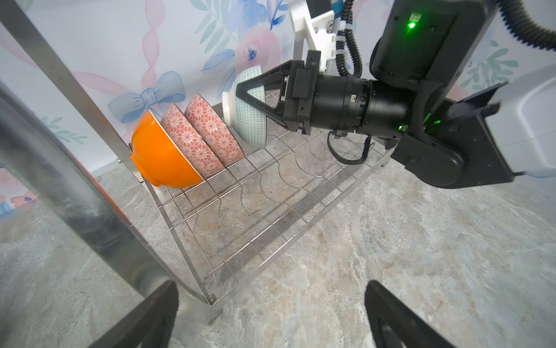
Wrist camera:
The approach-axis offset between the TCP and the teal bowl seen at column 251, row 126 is 0.210 m.
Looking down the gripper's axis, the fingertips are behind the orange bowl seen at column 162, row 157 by 0.169 m.
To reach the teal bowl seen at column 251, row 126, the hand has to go left.
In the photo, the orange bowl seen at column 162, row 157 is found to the left of the gripper.
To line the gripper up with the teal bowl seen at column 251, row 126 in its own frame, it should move 0.028 m left and 0.026 m up.
